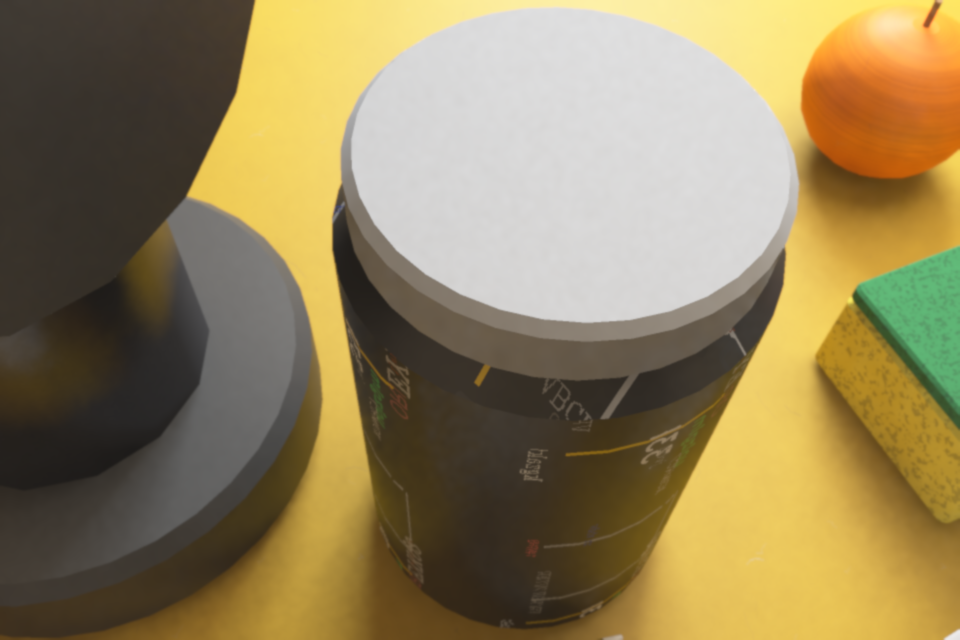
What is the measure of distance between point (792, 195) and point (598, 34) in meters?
0.049

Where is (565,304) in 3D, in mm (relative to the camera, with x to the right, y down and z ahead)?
(13, -2, 133)

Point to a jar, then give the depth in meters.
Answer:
(551, 296), 0.134 meters

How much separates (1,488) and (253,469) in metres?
0.062

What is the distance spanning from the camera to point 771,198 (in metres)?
0.147

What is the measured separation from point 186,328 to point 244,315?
0.027 meters

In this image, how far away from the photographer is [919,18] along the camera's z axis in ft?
1.018

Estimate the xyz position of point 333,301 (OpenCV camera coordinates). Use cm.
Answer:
(-5.0, -0.6, 30.7)

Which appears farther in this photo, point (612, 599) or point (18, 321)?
point (612, 599)

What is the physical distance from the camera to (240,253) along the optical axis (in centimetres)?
27.3

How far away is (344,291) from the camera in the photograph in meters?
0.159

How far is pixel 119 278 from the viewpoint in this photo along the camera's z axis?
0.196 metres

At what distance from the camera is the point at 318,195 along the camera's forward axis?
334 mm

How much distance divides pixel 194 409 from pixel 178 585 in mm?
46

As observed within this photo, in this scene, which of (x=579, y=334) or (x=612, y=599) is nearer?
(x=579, y=334)

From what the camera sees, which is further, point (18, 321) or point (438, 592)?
point (438, 592)

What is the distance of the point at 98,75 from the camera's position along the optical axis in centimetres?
14.3

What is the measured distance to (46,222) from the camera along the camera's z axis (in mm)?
145
